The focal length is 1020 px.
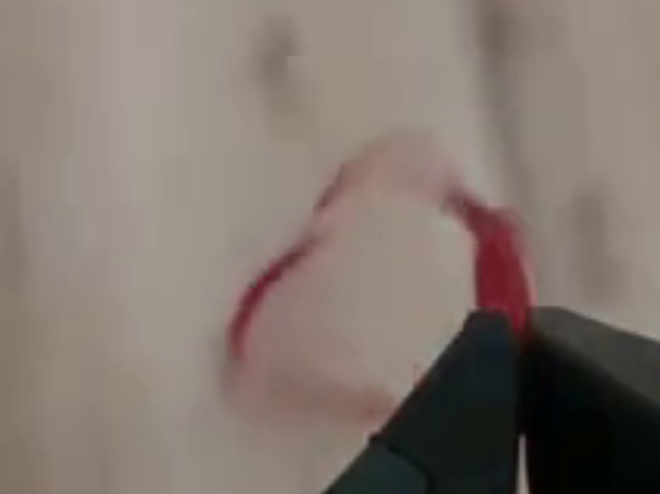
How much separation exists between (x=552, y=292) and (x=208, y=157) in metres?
0.09

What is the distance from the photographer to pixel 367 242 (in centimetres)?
25.1

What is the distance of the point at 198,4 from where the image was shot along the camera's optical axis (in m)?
0.26

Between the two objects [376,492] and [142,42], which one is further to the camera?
[142,42]

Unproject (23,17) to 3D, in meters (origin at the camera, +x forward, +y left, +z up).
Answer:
(0.252, 0.075, 0.057)

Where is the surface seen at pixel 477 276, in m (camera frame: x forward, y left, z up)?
(0.252, -0.037, -0.007)

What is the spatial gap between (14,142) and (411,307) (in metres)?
0.10

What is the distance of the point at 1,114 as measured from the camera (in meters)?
0.25

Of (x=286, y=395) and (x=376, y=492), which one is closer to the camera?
(x=376, y=492)

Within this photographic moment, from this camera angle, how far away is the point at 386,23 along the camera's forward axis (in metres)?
0.26

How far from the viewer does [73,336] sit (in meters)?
0.24

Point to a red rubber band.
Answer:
[486,270]

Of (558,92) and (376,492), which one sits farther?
(558,92)

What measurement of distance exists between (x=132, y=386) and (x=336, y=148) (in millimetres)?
75

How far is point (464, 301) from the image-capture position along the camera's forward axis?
9.87 inches

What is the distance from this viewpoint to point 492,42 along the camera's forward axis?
25.8 centimetres

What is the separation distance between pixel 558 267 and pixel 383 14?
7.9 cm

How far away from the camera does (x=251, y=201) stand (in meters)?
0.25
